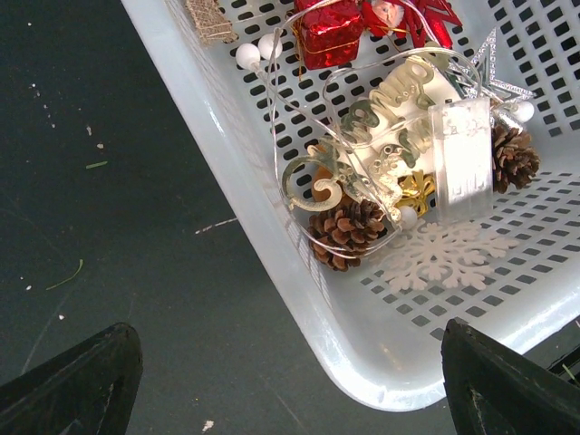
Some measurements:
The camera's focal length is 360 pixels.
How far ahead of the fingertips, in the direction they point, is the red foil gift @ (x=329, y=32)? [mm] 159
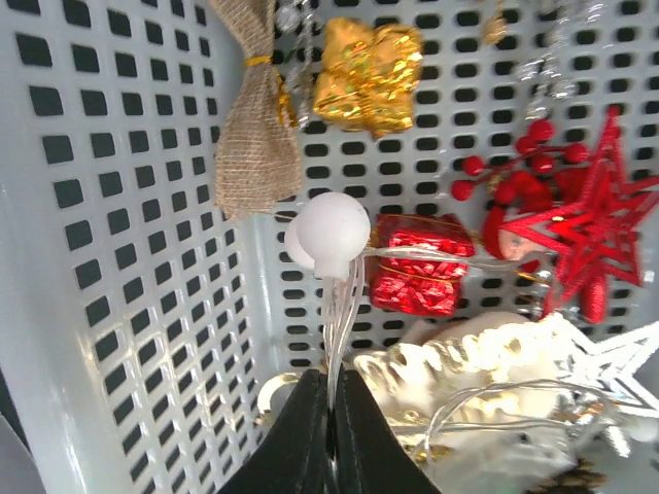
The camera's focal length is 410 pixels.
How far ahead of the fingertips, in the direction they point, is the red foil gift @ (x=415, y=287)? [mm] 66
